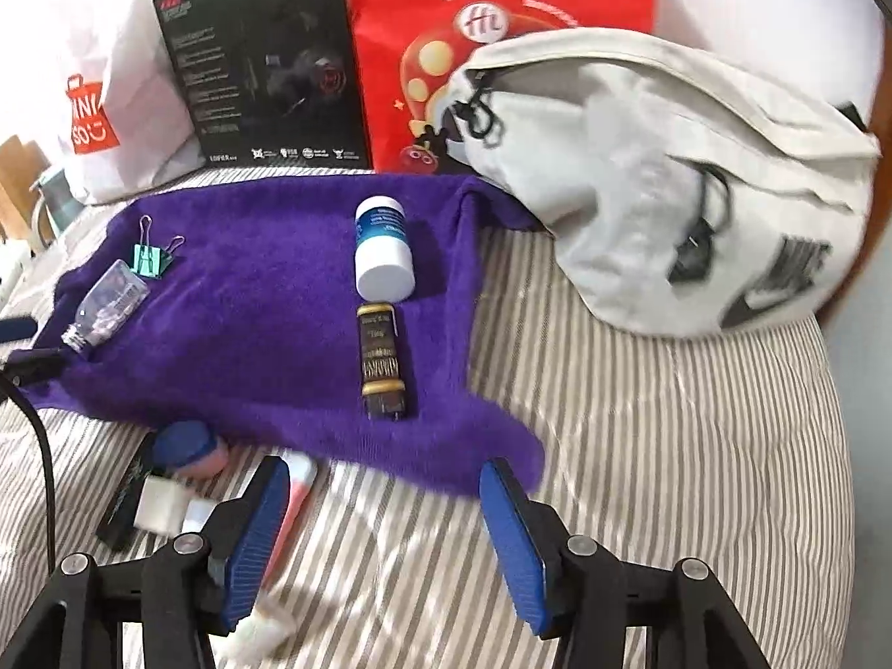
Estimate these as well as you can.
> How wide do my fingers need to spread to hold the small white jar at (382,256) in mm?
34 millimetres
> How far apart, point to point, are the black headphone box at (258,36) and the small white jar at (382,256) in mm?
258 millimetres
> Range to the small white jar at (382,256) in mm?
235 millimetres
